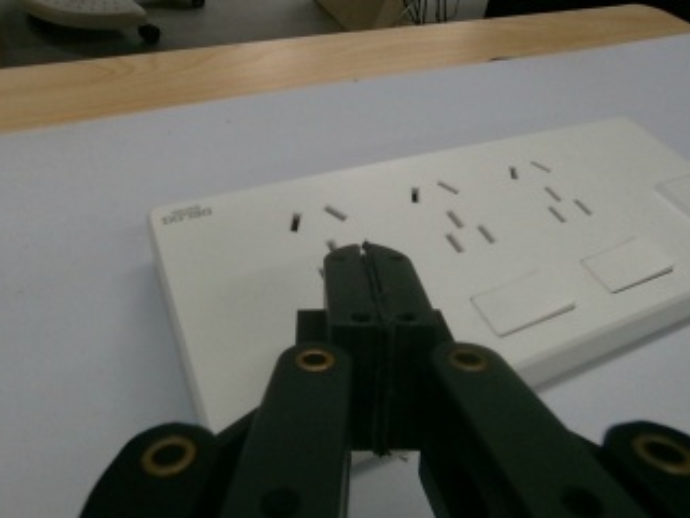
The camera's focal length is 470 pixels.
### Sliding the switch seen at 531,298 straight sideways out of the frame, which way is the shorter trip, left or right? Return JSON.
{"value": "right"}

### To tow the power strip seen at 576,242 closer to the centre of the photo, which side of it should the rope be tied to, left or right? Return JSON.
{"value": "left"}

